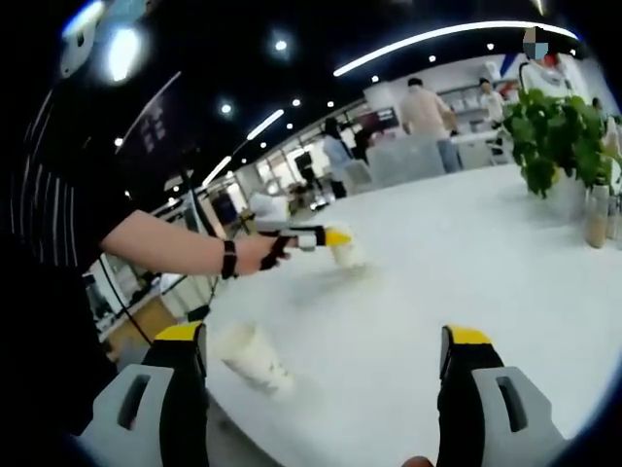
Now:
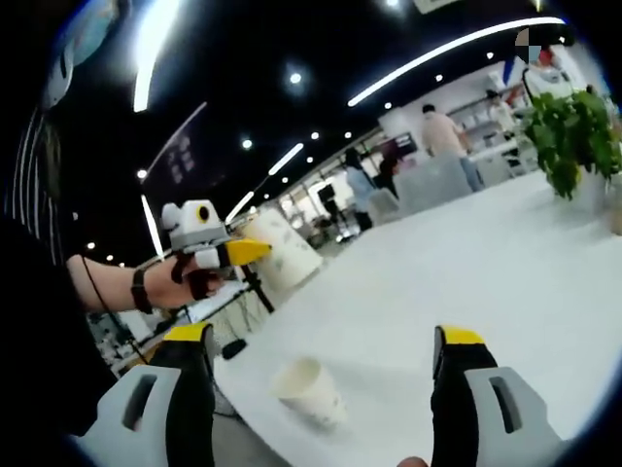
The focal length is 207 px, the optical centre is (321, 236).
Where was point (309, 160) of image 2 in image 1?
[289, 126]
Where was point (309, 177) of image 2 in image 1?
[288, 143]
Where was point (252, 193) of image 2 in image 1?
[229, 157]
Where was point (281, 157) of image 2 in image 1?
[260, 122]
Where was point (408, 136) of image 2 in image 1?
[391, 111]
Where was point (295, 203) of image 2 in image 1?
[272, 169]
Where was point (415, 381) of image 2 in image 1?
[353, 355]
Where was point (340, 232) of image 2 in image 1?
[315, 199]
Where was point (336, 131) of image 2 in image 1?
[319, 100]
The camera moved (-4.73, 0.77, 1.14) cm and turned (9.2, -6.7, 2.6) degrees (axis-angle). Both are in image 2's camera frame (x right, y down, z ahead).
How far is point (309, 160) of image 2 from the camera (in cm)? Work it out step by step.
In image 1: (289, 126)
Lens distortion: too large to triangulate
Depth ≈ 534.6 cm
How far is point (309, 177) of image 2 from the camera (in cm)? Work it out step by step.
In image 1: (288, 143)
Lens distortion: too large to triangulate
Depth ≈ 540.7 cm
